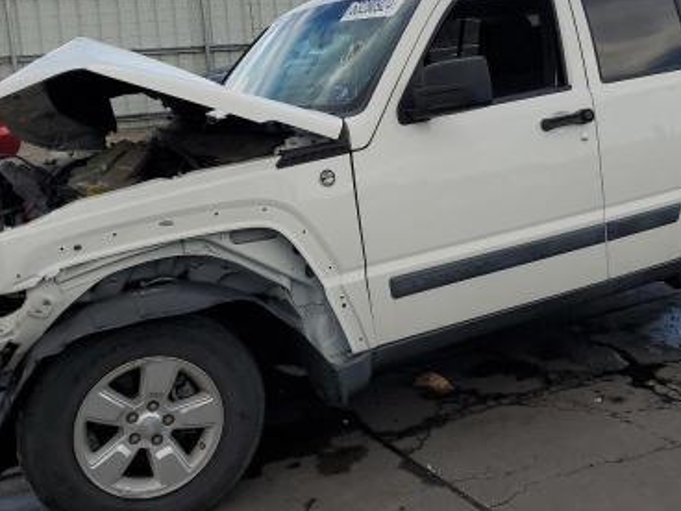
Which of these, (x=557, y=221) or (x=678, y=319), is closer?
(x=557, y=221)

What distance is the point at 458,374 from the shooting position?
4.68 m

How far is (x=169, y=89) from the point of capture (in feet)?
10.4

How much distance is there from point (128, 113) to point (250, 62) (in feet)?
12.5

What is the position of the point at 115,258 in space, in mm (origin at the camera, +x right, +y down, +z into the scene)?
(-755, 8, 3201)

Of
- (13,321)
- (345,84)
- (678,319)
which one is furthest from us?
(678,319)

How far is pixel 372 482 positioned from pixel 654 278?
169 centimetres

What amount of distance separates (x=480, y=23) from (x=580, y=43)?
445 millimetres

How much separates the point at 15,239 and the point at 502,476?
1967mm

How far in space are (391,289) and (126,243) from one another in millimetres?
1023

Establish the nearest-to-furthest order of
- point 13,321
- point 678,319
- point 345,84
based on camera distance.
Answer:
point 13,321 < point 345,84 < point 678,319

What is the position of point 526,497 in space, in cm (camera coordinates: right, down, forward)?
(68, 88, 344)

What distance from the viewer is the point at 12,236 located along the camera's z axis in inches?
122

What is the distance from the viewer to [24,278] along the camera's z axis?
122 inches

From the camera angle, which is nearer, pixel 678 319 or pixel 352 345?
pixel 352 345

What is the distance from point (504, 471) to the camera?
12.0 feet

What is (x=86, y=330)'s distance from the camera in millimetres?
3105

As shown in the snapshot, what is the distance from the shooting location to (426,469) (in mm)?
3718

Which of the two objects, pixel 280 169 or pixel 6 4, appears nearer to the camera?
pixel 280 169

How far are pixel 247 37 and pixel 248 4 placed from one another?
663mm

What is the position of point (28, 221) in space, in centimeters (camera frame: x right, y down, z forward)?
(-111, -12, 339)

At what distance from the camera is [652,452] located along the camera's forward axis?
3711mm

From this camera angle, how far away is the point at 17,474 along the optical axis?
397cm
